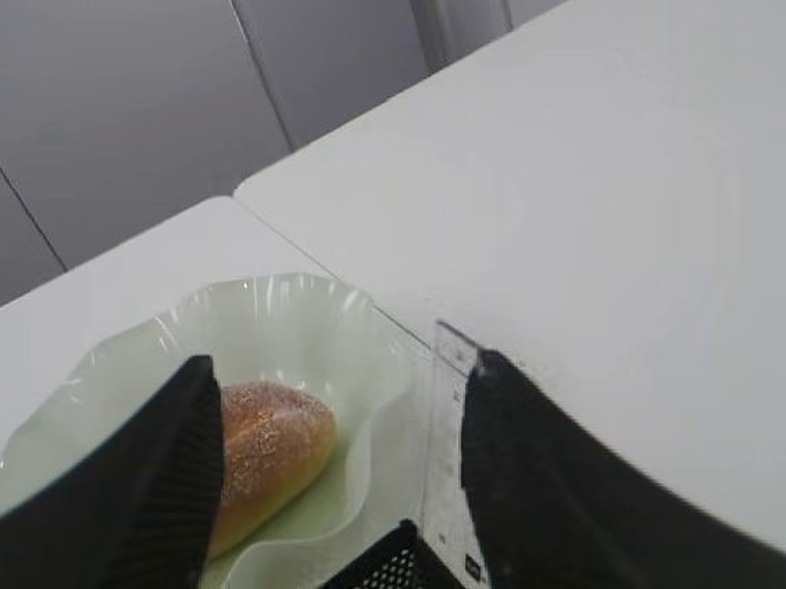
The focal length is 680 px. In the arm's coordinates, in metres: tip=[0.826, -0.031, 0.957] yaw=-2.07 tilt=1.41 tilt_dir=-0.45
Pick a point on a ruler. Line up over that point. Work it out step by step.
Ruler: pixel (447, 529)
Where the gripper would land: below the picture
Gap right in the picture ≈ -0.004 m
Gap up in the picture ≈ 0.093 m
Picture right, in the arm's axes = (cos(yaw), sin(yaw)) = (cos(-2.07), sin(-2.07)) = (-0.479, -0.878)
Picture up, in the arm's axes = (-sin(yaw), cos(yaw)) = (0.878, -0.479)
Move = gap right · picture right + gap up · picture up = -0.004 · (-0.479, -0.878) + 0.093 · (0.878, -0.479) = (0.084, -0.041) m
New position = tip + move = (0.826, -0.031) + (0.084, -0.041) = (0.910, -0.072) m
Length of the move = √(0.084² + (-0.041)²) = 0.093 m
Lined up before moving (within 0.02 m)? 0.093 ≥ 0.02, so no
